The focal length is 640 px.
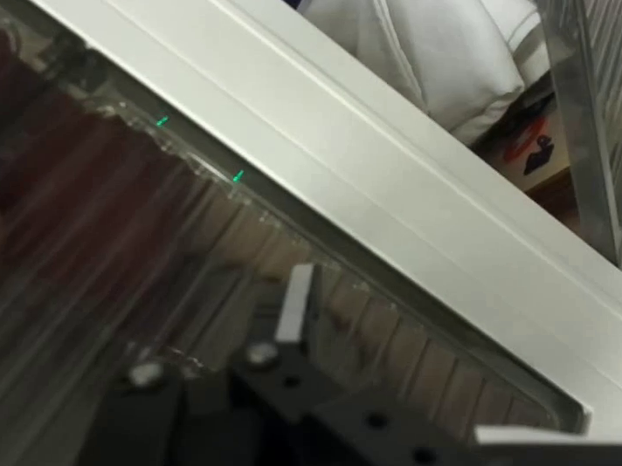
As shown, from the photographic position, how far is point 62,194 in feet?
0.584

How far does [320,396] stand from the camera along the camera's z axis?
104 millimetres

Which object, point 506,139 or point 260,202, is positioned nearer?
point 260,202

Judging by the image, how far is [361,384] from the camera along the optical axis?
19.1 centimetres

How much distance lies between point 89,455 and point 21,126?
11.4 cm

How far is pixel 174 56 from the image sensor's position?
19.8 centimetres

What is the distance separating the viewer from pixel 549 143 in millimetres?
370

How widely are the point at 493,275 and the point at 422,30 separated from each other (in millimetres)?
215

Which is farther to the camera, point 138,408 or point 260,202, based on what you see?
point 260,202

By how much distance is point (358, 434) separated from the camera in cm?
8.9

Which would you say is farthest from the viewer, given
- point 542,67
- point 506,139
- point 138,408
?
point 506,139

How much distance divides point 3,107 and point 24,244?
3.9 cm

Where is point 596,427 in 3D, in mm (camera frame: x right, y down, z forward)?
(96, 65, 208)

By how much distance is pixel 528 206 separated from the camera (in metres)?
0.232

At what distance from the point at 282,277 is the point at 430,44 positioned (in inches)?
9.40

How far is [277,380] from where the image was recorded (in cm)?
11.0

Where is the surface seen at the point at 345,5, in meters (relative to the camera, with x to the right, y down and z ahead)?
(0.022, -0.140, 0.391)

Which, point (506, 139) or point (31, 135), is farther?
point (506, 139)

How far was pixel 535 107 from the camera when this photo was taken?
16.73 inches

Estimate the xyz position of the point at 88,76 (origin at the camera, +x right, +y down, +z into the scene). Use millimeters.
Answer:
(-63, -45, 190)

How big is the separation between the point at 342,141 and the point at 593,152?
0.093m

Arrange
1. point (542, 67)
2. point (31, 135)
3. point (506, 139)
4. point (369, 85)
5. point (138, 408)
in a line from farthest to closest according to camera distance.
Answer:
point (506, 139)
point (542, 67)
point (369, 85)
point (31, 135)
point (138, 408)

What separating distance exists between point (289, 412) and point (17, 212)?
0.346 ft
